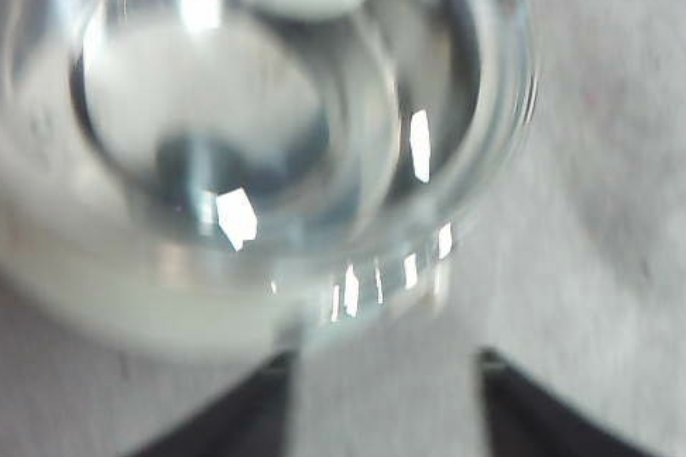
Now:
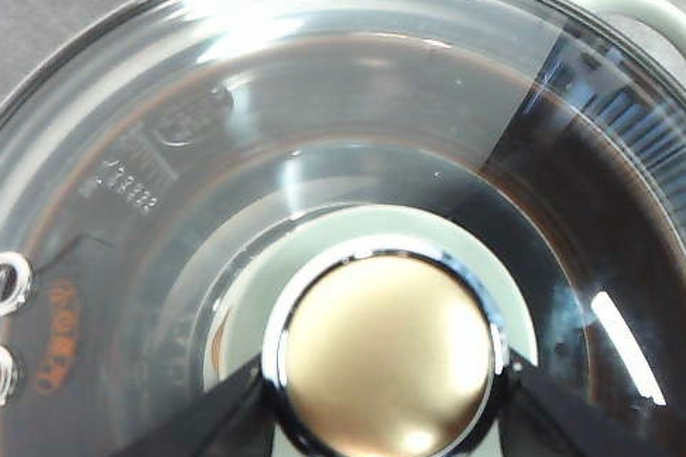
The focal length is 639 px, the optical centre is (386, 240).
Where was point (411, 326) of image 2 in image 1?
out of view
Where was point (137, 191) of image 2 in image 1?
out of view
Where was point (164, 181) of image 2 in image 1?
out of view
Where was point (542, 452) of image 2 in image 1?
on the gripper
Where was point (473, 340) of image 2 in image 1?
out of view
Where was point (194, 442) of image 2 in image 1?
on the gripper
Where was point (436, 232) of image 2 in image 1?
out of view
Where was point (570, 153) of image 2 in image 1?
out of view
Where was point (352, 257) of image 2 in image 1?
out of view
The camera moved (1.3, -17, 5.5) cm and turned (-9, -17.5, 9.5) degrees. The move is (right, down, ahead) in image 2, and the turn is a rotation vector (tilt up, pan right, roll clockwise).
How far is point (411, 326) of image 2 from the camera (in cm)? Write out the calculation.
In image 1: out of view, so can't triangulate
Estimated depth ≈ 11.0 cm
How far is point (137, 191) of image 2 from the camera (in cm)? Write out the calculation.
In image 1: out of view, so can't triangulate
Estimated depth ≈ 15.7 cm
